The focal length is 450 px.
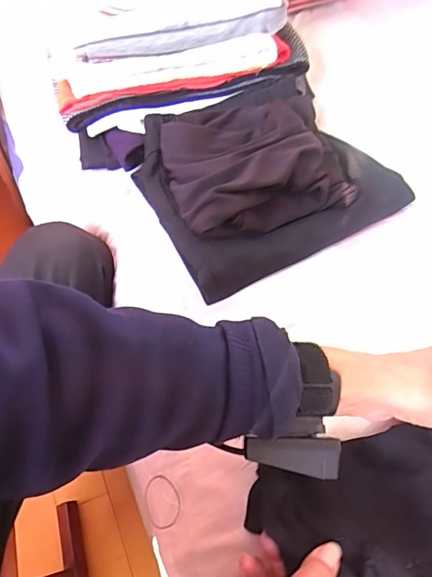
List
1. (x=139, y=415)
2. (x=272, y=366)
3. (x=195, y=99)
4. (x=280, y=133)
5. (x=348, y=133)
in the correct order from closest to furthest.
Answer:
1. (x=139, y=415)
2. (x=272, y=366)
3. (x=280, y=133)
4. (x=195, y=99)
5. (x=348, y=133)

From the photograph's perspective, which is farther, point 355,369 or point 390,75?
point 390,75

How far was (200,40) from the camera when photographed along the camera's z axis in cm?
51.5

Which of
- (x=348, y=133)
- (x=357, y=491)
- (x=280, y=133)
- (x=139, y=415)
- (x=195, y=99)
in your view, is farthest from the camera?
(x=348, y=133)

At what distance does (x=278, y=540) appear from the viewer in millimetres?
325

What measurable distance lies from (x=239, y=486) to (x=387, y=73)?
2.101 ft

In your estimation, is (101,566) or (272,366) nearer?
(272,366)

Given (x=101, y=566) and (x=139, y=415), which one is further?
(x=101, y=566)

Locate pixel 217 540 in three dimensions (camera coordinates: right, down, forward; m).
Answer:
(0.001, 0.210, 0.373)

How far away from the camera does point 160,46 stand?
50.8 centimetres

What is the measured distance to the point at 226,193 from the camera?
441mm

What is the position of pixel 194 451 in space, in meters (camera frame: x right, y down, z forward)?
(-0.019, 0.146, 0.401)

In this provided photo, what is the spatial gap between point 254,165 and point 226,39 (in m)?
0.177

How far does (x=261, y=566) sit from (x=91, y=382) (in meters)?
0.208

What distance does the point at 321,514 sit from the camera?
1.077 feet

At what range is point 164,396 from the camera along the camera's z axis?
265 millimetres

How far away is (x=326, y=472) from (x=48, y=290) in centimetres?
22.8

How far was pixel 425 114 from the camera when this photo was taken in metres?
0.686

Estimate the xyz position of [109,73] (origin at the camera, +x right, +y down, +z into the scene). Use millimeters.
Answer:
(-122, -247, 514)

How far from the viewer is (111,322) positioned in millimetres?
268

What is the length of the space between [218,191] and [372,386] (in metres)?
0.232

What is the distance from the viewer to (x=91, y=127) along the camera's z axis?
0.537m

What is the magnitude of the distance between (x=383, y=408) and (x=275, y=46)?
16.98 inches
